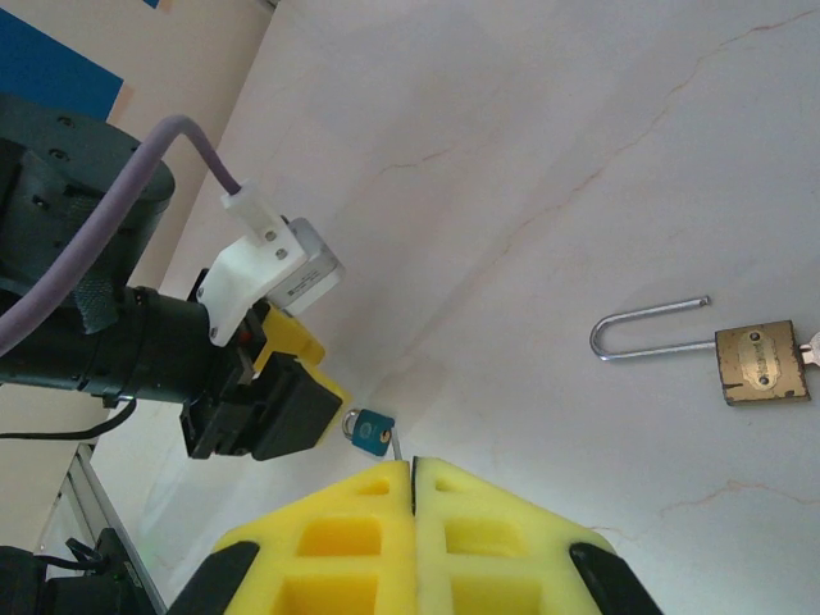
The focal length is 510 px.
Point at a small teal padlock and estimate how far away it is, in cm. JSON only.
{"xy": [365, 428], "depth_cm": 31.7}
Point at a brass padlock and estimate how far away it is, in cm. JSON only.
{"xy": [761, 359], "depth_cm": 18.6}
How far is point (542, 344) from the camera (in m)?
0.264
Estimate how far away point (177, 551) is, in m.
0.442
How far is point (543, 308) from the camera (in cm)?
27.0
